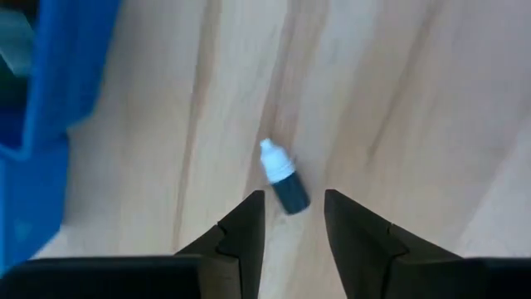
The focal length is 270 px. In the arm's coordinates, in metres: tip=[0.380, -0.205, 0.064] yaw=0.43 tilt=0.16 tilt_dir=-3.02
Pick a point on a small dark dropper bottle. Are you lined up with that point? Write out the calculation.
Small dark dropper bottle: at (279, 169)
Where the gripper would land: (299, 150)
Offset right in the picture ≈ -0.011 m
Offset up in the picture ≈ -0.007 m
Picture right, in the arm's axes = (cos(yaw), sin(yaw)) = (cos(0.43), sin(0.43)) = (0.909, 0.417)
Picture up, in the arm's axes = (-sin(yaw), cos(yaw)) = (-0.417, 0.909)
Move = offset right · picture right + offset up · picture up = -0.011 · (0.909, 0.417) + (-0.007) · (-0.417, 0.909) = (-0.007, -0.011) m
New position = tip + move = (0.380, -0.205) + (-0.007, -0.011) = (0.373, -0.216) m
Distance to move = √((-0.007)² + (-0.011)²) = 0.013 m
Lined up (within 0.02 m)? 0.013 < 0.02, so yes
